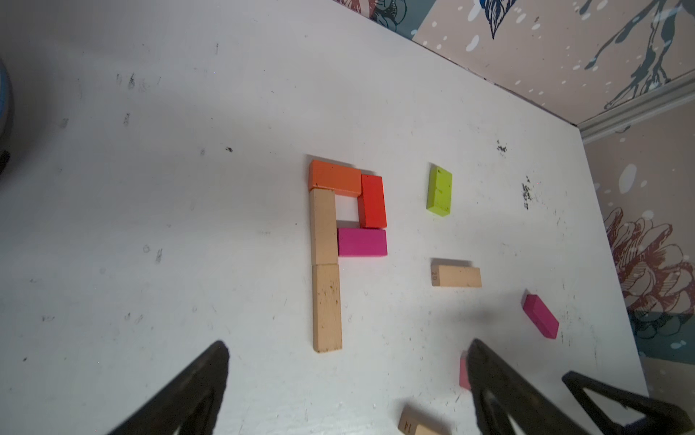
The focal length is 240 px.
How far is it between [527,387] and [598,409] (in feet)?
0.930

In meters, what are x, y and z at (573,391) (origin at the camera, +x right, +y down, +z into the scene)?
(0.226, 0.167, 0.242)

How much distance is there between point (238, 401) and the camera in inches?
7.94

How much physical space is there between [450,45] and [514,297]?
0.434 m

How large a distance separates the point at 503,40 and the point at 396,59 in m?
0.238

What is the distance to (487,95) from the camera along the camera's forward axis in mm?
480

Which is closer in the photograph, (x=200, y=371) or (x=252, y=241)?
(x=200, y=371)

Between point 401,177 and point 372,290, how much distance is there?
5.81 inches

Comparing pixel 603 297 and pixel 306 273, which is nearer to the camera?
pixel 306 273

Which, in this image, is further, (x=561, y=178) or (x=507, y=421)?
(x=561, y=178)

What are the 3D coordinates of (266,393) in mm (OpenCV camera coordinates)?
(-69, 146, 211)

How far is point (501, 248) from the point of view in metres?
0.388

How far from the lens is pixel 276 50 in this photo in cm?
29.9

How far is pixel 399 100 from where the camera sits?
0.369 meters

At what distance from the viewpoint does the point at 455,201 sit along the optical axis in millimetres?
369

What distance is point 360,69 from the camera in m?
0.351

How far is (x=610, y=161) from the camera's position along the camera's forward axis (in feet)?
2.010

